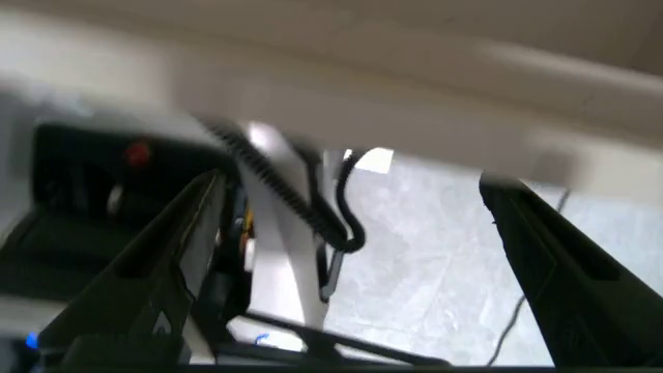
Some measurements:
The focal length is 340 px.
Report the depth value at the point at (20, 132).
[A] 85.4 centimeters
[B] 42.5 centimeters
B
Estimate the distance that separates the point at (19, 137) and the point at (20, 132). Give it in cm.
0.7 centimeters
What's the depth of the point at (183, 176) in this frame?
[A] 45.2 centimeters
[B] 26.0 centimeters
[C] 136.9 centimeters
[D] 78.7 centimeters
A
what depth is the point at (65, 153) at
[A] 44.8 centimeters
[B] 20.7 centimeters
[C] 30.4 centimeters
A
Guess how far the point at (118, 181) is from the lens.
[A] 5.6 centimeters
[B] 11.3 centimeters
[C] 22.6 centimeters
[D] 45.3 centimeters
D
